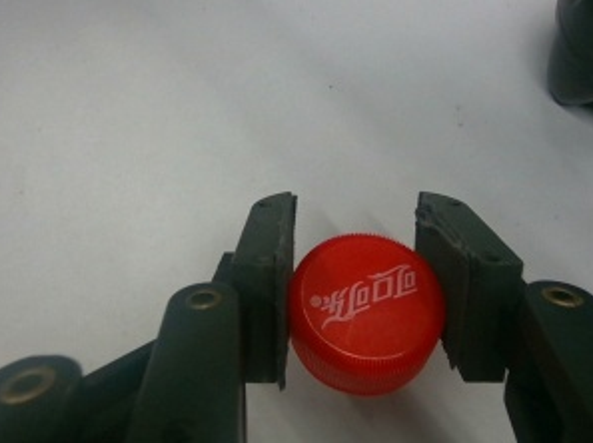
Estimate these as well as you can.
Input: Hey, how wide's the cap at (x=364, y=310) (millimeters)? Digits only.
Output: 28
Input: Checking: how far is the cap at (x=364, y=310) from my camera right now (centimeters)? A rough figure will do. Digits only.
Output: 8
